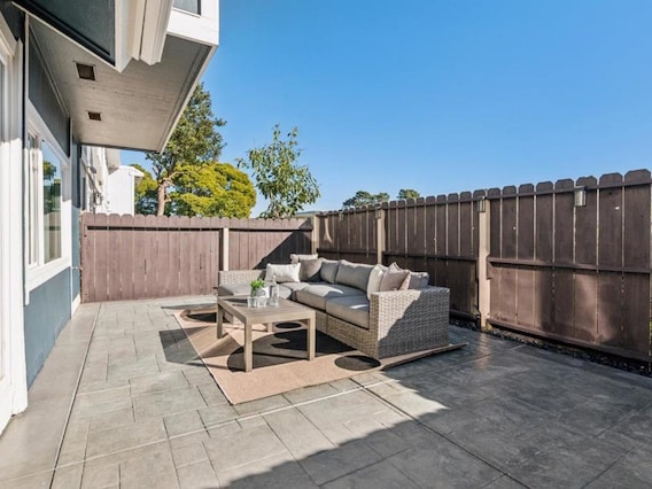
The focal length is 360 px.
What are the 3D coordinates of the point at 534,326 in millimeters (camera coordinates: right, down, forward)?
(2475, 978, 4334)

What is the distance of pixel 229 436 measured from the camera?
2224 mm

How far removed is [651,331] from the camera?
341cm

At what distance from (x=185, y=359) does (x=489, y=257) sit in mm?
3919

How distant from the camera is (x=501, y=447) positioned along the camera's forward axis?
2159 millimetres

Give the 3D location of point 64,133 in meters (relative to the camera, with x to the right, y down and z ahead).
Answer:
(-3.54, -1.50, 4.82)

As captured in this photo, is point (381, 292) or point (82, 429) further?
point (381, 292)

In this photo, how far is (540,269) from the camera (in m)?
4.31

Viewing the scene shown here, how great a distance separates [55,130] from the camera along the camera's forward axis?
4177 millimetres

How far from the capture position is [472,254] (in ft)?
16.5

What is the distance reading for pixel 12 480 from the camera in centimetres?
179

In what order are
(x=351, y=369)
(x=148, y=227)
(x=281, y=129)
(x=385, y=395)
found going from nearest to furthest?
(x=385, y=395) → (x=351, y=369) → (x=148, y=227) → (x=281, y=129)

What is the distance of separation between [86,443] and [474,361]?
131 inches

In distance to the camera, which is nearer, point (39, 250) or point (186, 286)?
point (39, 250)

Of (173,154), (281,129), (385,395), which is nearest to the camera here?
(385,395)

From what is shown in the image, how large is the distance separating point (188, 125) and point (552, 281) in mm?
16242

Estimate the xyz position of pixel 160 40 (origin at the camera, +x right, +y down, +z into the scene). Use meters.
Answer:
(-1.19, -1.46, 2.56)

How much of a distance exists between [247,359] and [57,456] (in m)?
1.49

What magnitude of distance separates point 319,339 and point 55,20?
12.4ft

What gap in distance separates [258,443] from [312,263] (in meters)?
4.09

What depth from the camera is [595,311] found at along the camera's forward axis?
12.5ft

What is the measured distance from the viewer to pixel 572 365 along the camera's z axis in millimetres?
3603

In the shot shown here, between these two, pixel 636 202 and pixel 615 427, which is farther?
pixel 636 202
